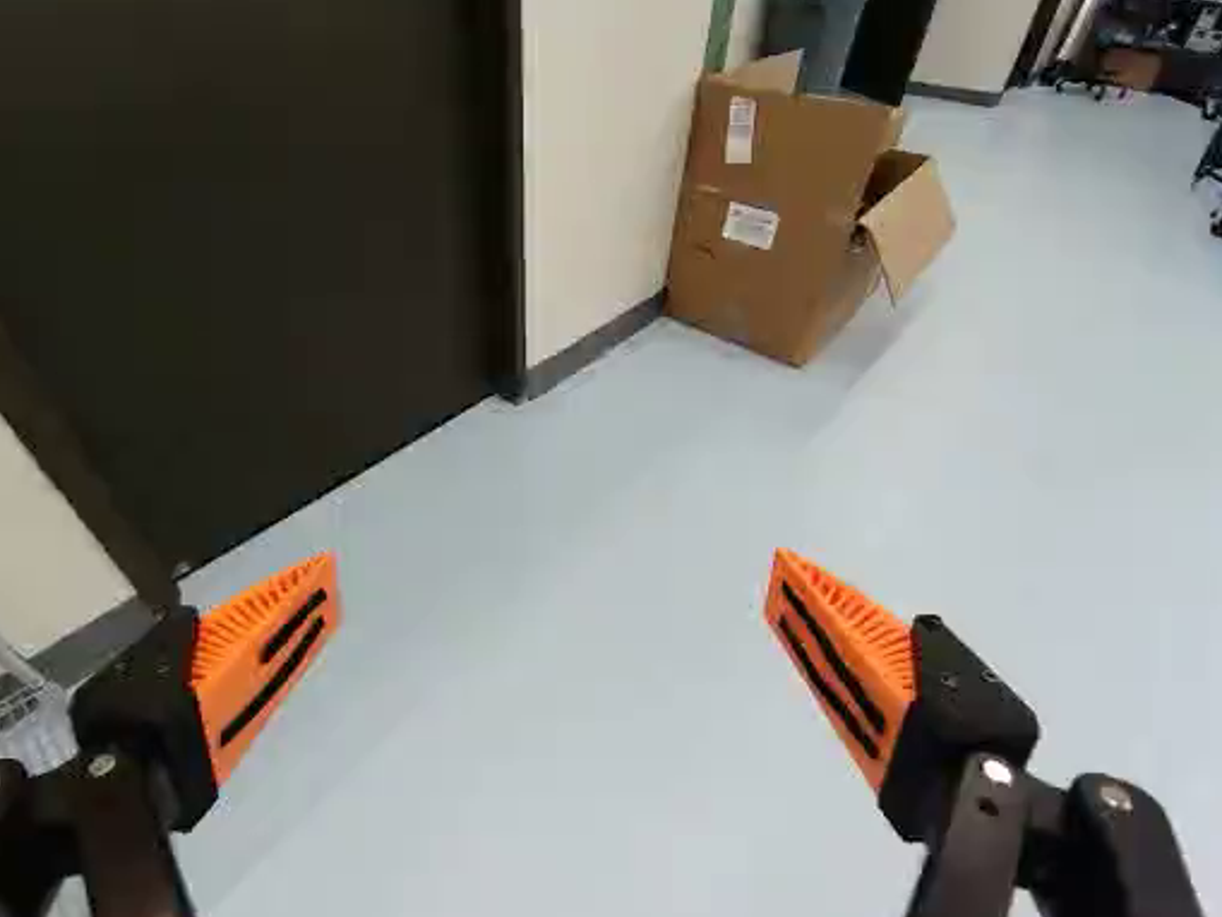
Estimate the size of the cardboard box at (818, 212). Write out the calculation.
Actual size ≈ 82.2 cm
Edge pixels: (683, 190), (951, 234)
Size in pixels = √((951 - 683)² + (234 - 190)²) = 272 px
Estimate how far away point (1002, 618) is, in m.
1.072
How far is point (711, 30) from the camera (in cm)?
141.9
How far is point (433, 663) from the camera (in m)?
1.008
